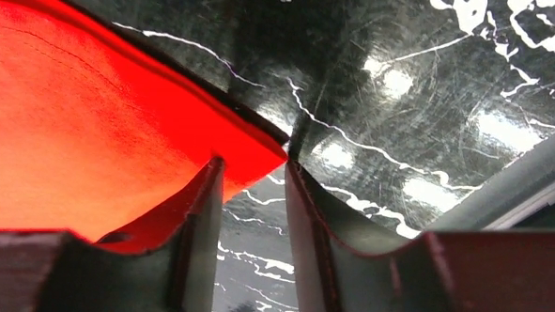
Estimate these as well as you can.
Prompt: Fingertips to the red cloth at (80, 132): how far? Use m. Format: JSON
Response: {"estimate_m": 0.074}

